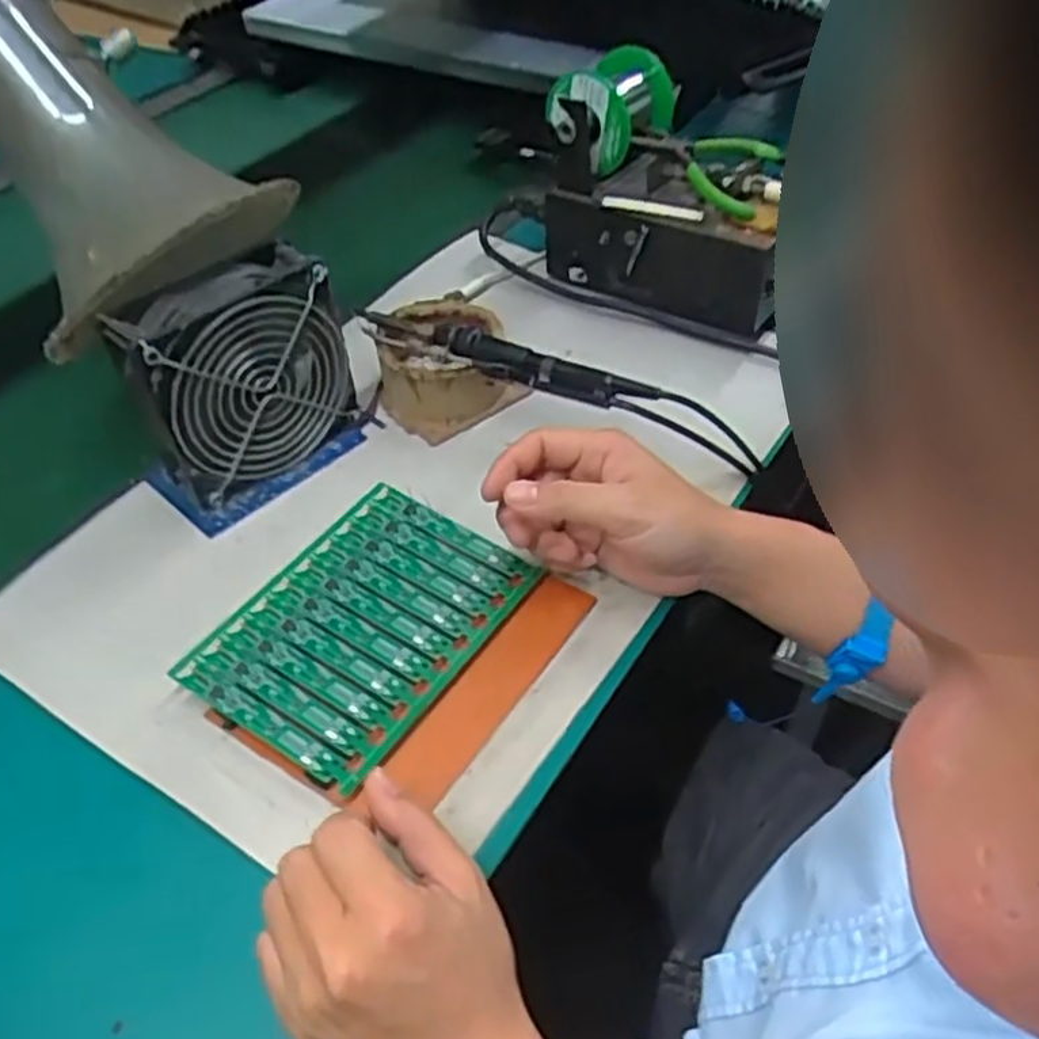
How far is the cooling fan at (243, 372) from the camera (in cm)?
52.0
